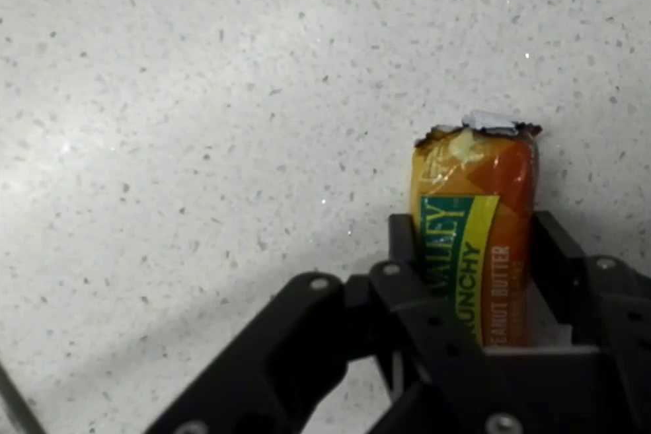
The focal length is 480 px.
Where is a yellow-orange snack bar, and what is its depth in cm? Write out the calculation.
Location: (476, 176)
Edges: (414, 228), (530, 236)
Size in pixels = sqrt((530 - 414)^2 + (236 - 228)^2) = 116 px
True size ≈ 3.7 cm
Depth = focal length * true size / size in pixels = 480 * 3.7 / 116 = 15.3 cm
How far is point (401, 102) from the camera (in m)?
0.176
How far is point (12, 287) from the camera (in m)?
0.179
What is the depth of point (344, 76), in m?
0.175
